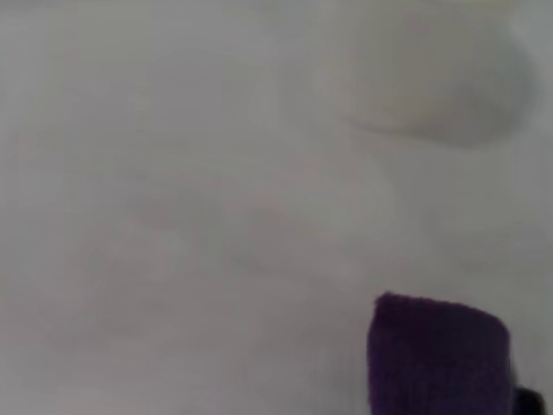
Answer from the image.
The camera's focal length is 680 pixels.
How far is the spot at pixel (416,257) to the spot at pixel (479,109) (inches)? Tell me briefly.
My estimate is 3.1 in.
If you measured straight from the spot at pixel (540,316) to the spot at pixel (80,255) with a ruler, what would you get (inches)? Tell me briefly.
roughly 6.9 in
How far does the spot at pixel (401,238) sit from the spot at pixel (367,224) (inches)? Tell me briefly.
Straight line: 0.6 in.
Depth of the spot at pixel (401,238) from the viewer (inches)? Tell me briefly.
It's roughly 10.6 in from the lens.
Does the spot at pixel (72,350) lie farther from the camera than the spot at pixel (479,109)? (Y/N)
N
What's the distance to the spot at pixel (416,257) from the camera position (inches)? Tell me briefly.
The depth is 10.5 in.
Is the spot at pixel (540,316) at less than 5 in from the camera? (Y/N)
N
